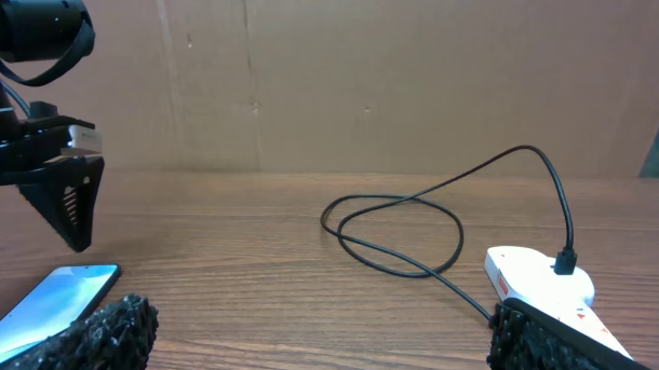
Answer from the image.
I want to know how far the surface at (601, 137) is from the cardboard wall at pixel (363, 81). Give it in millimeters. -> ~406 millimeters
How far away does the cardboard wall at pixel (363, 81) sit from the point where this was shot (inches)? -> ~22 inches
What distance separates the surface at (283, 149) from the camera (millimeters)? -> ~629 millimeters
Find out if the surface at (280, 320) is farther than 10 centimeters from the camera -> Yes
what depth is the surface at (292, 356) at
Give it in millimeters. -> ~290 millimeters
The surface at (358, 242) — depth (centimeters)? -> ~43 centimeters
